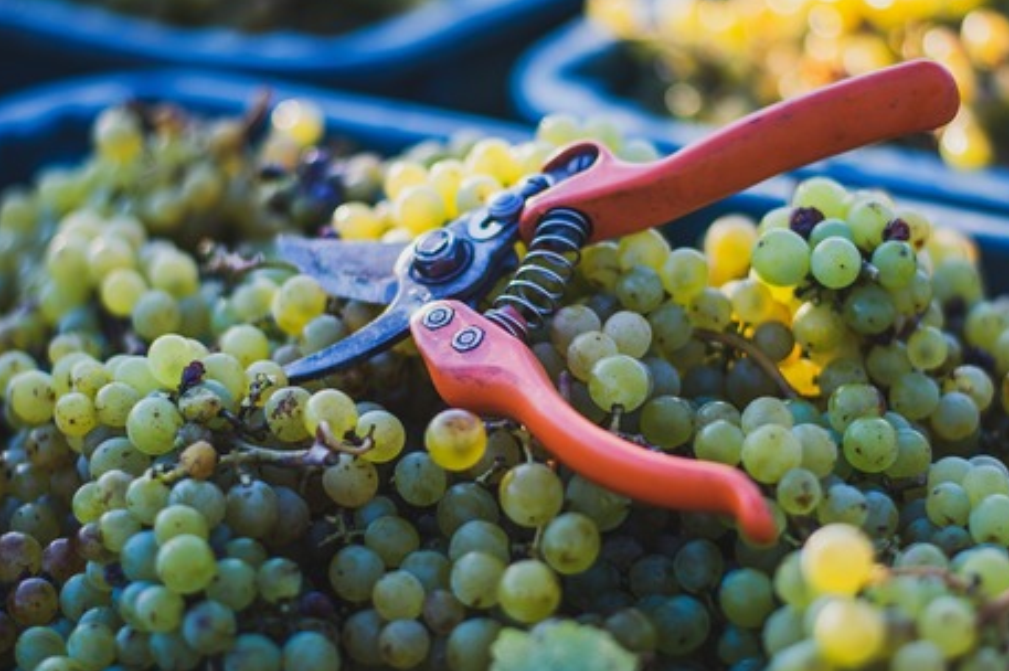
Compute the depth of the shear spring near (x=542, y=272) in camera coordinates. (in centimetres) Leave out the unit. 68.4
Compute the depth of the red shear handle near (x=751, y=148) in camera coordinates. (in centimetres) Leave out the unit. 69.7
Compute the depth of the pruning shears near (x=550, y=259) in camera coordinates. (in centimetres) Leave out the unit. 68.9
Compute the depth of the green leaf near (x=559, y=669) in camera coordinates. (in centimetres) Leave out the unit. 60.2
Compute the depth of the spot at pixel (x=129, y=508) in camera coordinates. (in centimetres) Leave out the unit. 64.9
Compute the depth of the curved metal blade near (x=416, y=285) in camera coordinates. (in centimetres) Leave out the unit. 69.7
